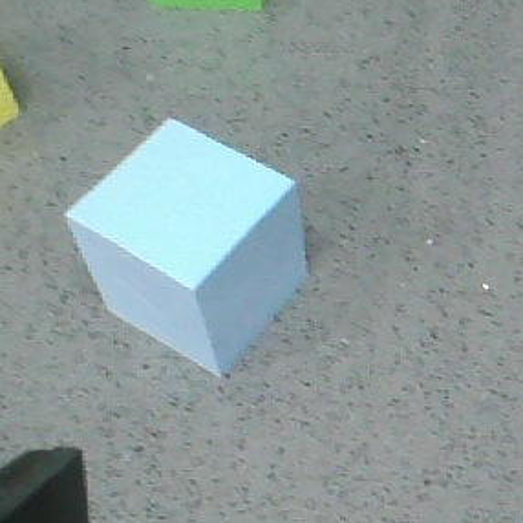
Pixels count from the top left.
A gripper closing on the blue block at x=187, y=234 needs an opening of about 3.3 in.
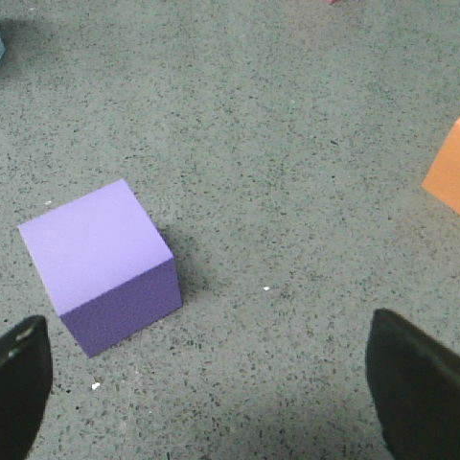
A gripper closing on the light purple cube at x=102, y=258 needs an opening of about 2.4 in.
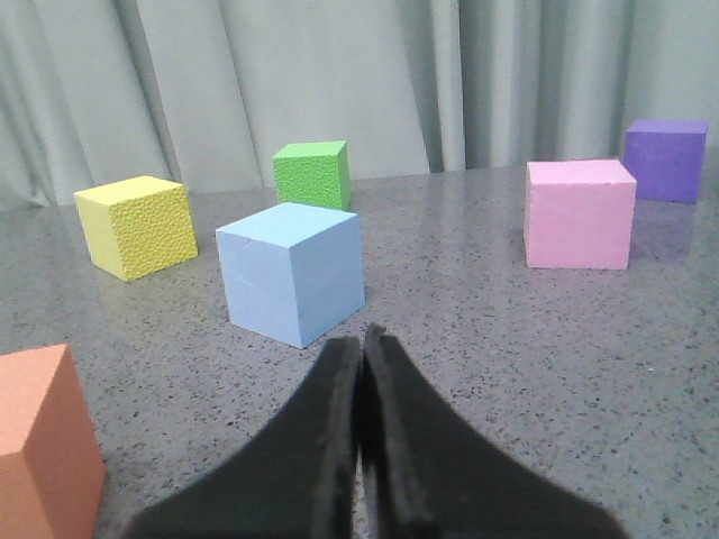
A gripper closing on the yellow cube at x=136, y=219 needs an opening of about 3.2 in.
